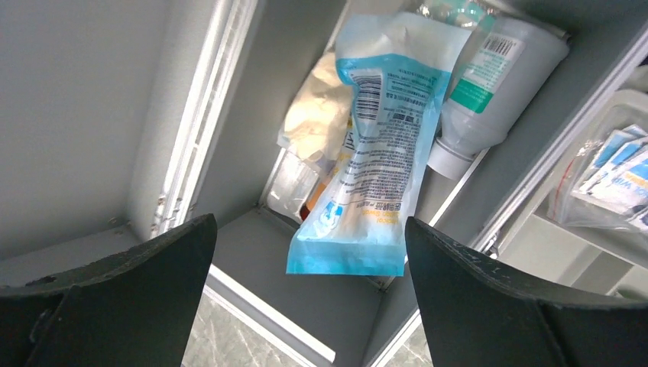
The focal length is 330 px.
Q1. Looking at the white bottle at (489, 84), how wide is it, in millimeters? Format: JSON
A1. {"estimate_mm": 43}

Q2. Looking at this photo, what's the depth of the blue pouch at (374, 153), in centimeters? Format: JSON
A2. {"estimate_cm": 21.1}

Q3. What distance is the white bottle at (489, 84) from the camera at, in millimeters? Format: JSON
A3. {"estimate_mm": 196}

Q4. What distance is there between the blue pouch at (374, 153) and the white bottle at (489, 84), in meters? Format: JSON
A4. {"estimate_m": 0.079}

